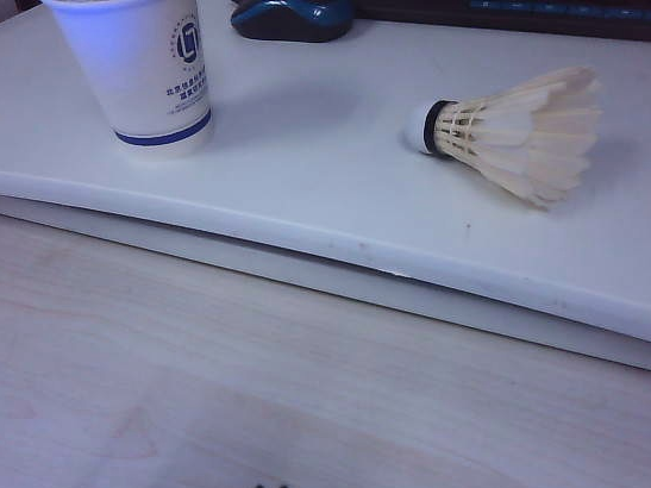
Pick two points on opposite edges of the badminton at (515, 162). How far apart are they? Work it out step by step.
Actual size ≈ 4.9 cm
Edges: (497, 94), (525, 200)
Apparent size = sqrt((525 - 497)^2 + (200 - 94)^2) = 110 px
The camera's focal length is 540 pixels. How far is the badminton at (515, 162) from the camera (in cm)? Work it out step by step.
Distance = focal length * actual size / apparent size = 540 * 4.9 / 110 = 24.1 cm
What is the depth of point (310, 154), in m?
0.298
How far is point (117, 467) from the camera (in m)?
0.240
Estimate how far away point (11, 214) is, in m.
0.344
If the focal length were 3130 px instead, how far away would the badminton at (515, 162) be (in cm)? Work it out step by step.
Distance = focal length * actual size / apparent size = 3130 * 4.9 / 110 = 139.4 cm
